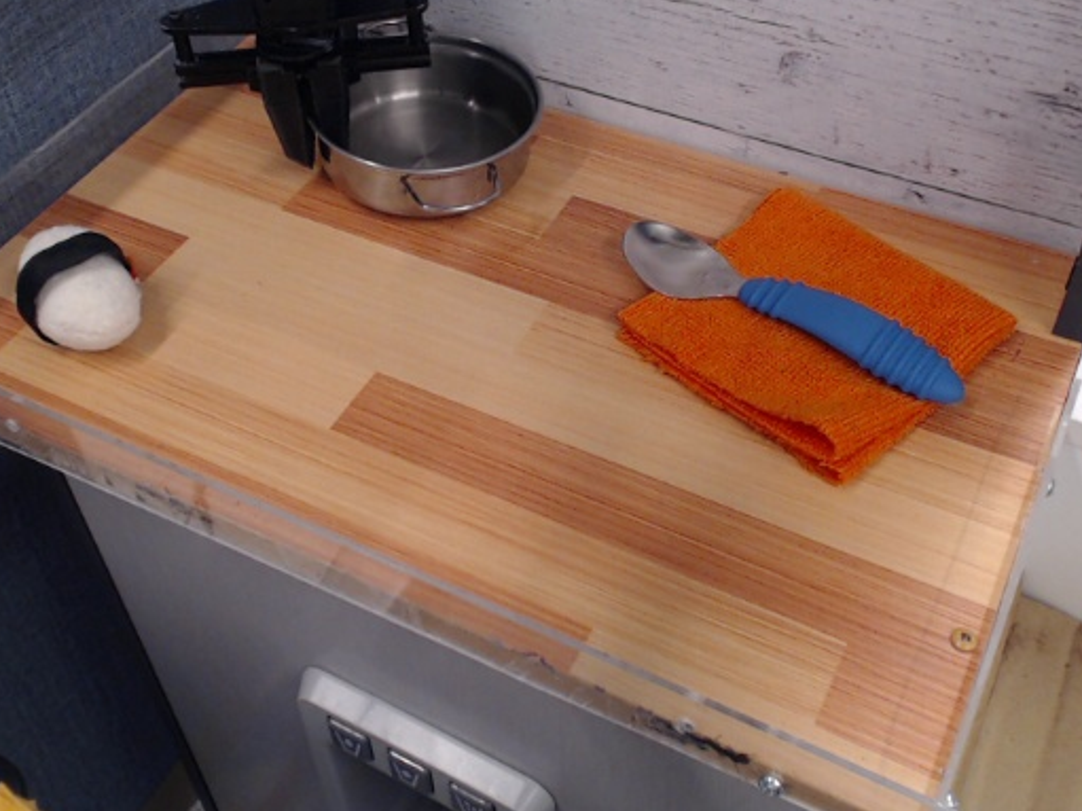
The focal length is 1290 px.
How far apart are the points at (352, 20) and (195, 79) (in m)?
0.07
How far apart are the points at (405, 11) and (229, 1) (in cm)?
7.0
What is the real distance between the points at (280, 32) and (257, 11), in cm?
1.2
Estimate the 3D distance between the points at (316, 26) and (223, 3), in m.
0.04
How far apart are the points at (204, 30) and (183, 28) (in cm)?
0.8
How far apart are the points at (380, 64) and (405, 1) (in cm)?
2.8
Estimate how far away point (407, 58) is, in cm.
51.9
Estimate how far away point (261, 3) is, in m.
0.49
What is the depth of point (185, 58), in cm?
51.0
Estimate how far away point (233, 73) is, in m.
0.51
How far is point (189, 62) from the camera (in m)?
0.51
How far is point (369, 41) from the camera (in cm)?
51.9
